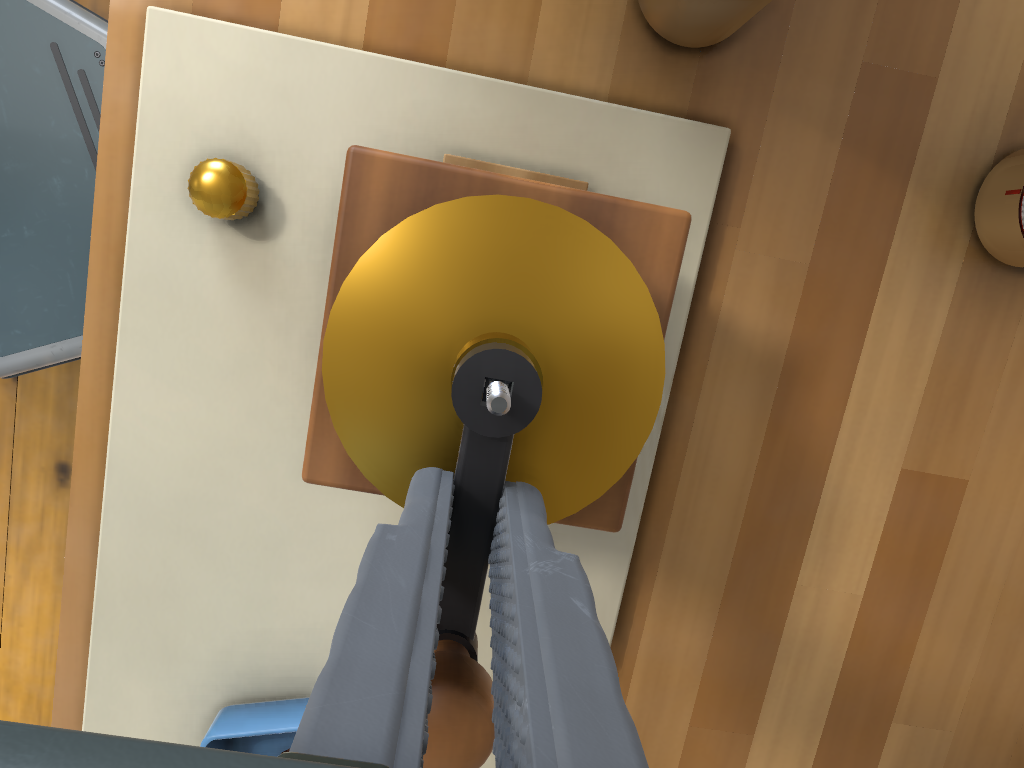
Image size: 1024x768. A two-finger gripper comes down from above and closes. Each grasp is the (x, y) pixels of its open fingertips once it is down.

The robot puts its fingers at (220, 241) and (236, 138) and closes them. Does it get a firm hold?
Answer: Yes

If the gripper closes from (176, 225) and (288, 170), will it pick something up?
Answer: Yes

